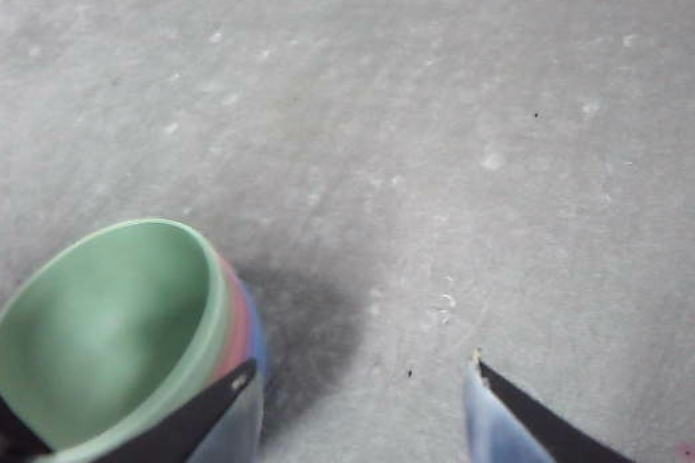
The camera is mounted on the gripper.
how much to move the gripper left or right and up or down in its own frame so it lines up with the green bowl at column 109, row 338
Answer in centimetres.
The in-plane displacement from the gripper axis to the green bowl at column 109, row 338 amounts to 16.2 centimetres left and 11.7 centimetres down.
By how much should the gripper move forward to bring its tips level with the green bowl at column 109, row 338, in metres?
The along-axis distance from the fingertips to the green bowl at column 109, row 338 works out to 0.228 metres.
